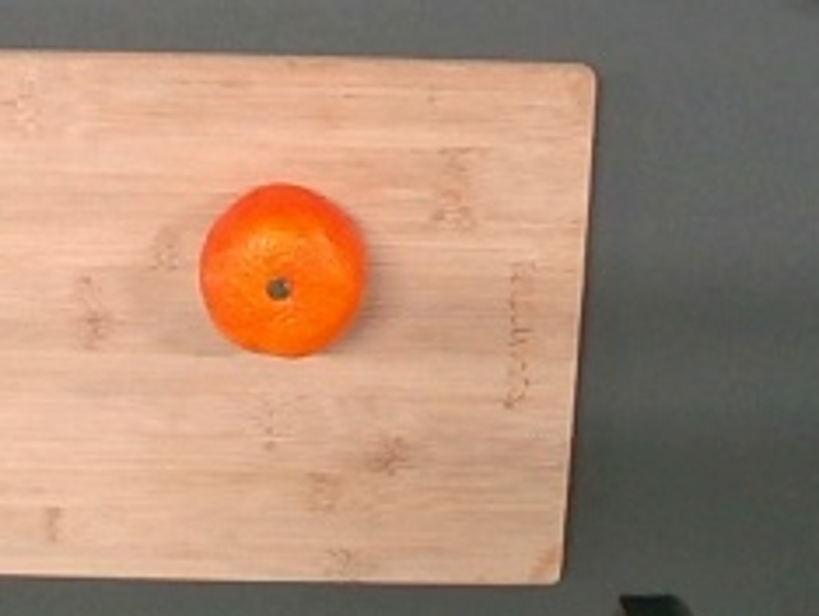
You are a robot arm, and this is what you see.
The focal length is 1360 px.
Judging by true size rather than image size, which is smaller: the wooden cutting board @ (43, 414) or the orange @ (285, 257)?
the orange
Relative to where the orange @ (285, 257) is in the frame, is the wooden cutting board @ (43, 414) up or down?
down
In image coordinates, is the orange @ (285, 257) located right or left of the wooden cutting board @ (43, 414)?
right
